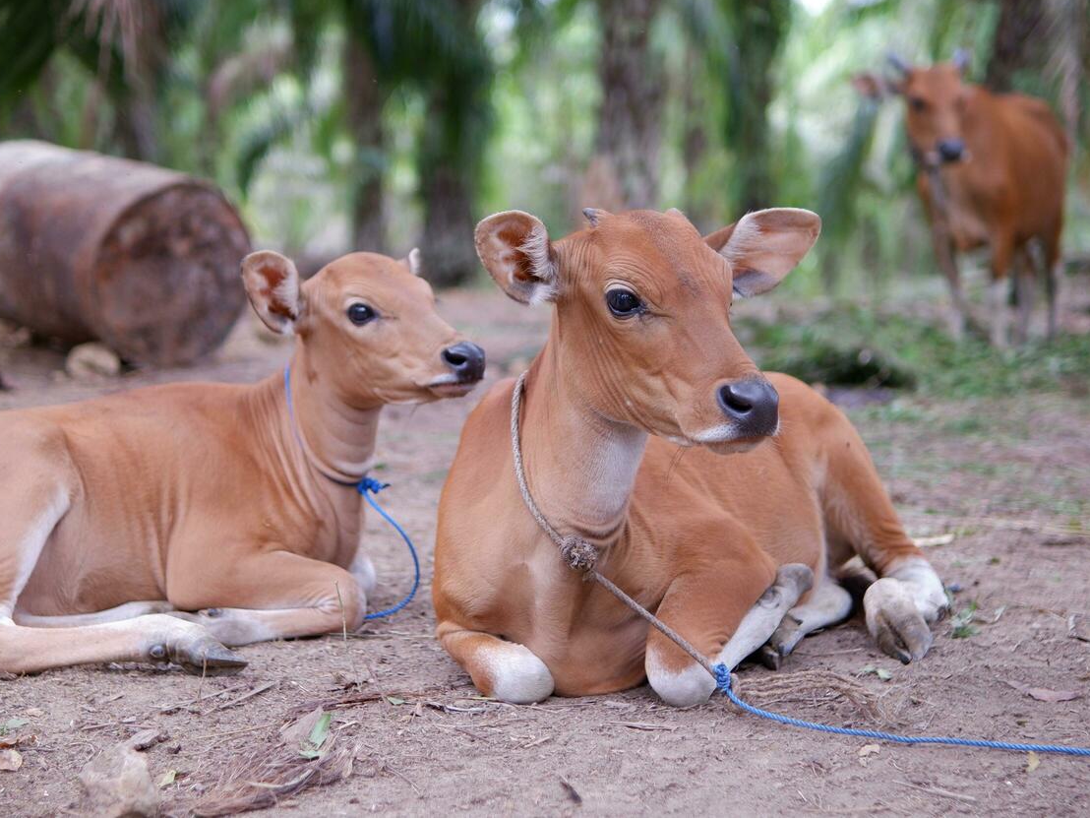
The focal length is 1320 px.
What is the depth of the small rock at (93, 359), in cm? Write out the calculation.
Opposite edges: (64, 363), (121, 360)
Physical span ≈ 36.9 cm
Span in the image = √((121 − 64)² + (363 − 360)²) = 57 px
Distance from the camera = focal length × physical span / span in the image = 1320 × 36.9 / 57 = 854.5 cm
